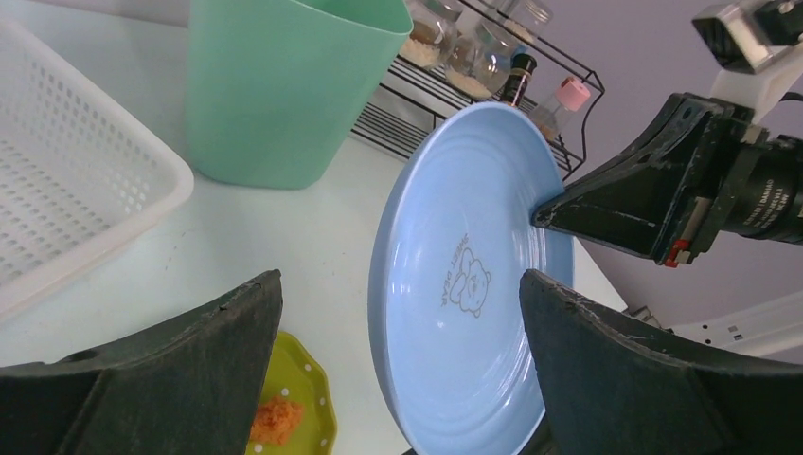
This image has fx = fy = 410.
The forward distance from the fingertips along the tool axis to the blue plate @ 458,245 is 6.1 centimeters.
The remaining forward travel before the fingers are even with the white perforated basket @ 96,179 is 21.9 centimeters.
The side offset from the fingertips to the blue plate @ 458,245 works out to 3.3 centimeters to the right.
To center on the white perforated basket @ 96,179, the arm must translate left.
